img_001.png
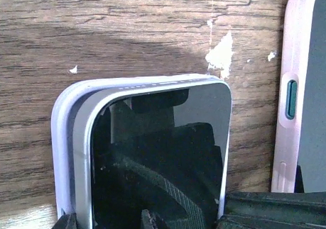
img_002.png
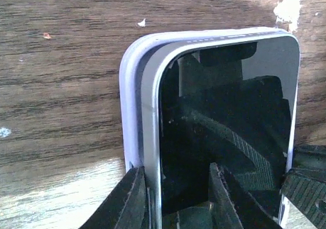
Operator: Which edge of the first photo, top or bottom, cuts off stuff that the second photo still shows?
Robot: Bottom
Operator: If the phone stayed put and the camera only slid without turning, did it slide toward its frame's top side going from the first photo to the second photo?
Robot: No
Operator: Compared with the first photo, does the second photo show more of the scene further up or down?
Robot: Down
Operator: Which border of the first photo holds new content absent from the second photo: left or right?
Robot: Right
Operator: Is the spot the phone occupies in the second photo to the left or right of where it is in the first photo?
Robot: Right
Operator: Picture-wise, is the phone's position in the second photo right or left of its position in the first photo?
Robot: Right
